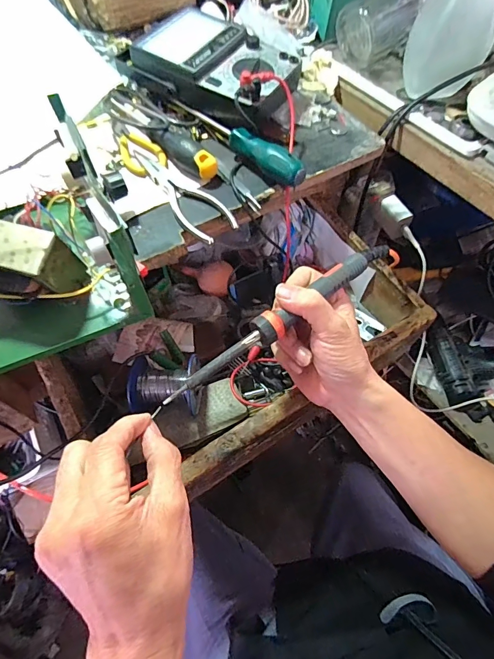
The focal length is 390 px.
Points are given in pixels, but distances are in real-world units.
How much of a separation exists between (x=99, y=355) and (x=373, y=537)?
0.446 meters

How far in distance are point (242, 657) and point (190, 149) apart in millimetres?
546

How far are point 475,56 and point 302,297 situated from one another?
0.362m

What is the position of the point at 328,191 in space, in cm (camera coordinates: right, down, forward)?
(10.8, -18.2, 50.8)

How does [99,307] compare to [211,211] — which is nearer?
[99,307]

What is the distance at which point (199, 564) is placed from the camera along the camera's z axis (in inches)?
19.64

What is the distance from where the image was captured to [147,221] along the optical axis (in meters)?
0.378

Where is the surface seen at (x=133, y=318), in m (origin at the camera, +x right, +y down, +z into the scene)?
(-0.095, -0.009, 0.321)

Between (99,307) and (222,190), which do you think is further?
(222,190)

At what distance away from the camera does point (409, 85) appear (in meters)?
0.455

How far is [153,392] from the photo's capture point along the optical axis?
0.397m

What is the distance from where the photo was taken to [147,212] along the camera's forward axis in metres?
0.384

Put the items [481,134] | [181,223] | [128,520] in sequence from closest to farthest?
[128,520] → [181,223] → [481,134]

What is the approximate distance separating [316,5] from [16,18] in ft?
1.252

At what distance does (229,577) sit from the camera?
0.501 m

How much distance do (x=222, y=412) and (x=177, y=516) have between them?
0.194 meters

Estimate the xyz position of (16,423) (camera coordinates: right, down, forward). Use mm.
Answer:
(-258, 105, 431)

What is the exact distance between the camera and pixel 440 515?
336 millimetres

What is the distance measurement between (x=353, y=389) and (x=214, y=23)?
442 millimetres

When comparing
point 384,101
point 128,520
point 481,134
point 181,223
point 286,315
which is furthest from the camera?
point 384,101

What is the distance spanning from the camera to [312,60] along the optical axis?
0.510 meters

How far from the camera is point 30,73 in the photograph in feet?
1.464

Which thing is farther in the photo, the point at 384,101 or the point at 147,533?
the point at 384,101
